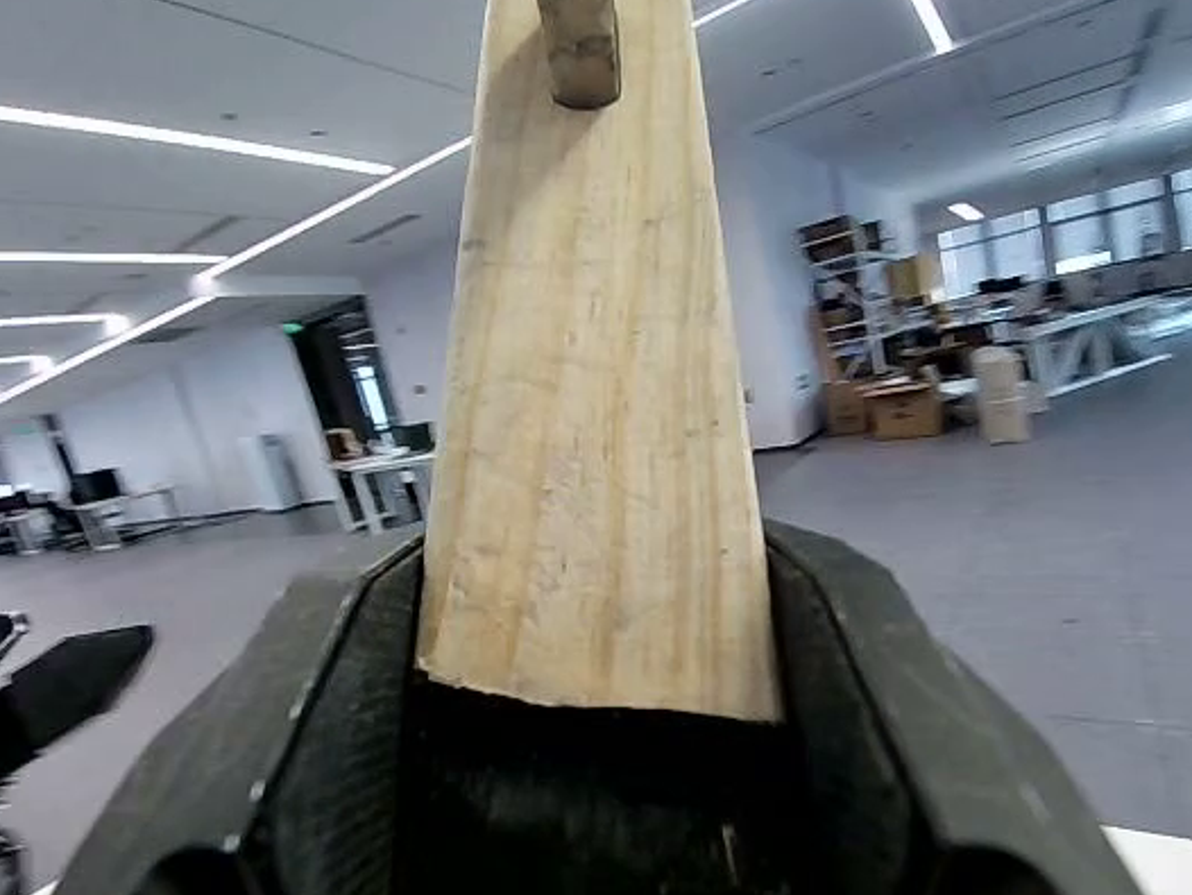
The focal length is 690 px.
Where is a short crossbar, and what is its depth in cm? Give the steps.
Location: (572, 5)
Edges: (540, 13), (615, 4)
Apparent size = sqrt((615 - 540)**2 + (13 - 4)**2) = 76 px
Real size ~ 1.1 cm
Distance from the camera = focal length * real size / apparent size = 690 * 1.1 / 76 = 10.0 cm
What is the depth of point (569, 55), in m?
0.107
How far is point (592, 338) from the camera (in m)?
0.094
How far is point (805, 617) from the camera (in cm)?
7.0
